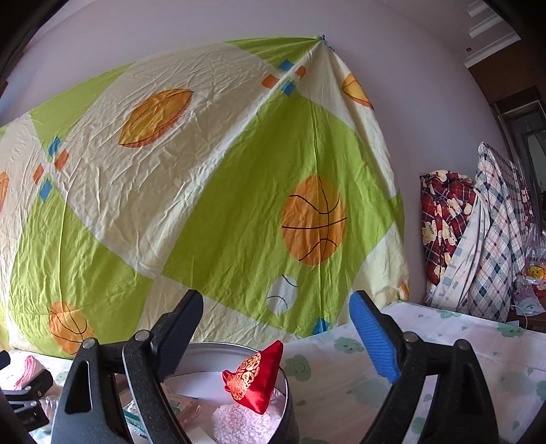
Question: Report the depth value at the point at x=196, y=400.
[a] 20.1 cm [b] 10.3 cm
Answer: a

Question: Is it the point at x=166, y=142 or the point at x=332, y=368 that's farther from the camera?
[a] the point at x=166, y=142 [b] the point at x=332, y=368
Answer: a

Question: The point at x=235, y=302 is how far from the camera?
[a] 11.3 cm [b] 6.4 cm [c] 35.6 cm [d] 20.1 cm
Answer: c

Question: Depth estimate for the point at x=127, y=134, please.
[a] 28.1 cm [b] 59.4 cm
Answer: a

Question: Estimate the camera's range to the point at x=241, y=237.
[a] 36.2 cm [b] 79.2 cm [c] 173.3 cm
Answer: a

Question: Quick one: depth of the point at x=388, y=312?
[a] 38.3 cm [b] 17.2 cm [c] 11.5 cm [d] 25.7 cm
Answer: a

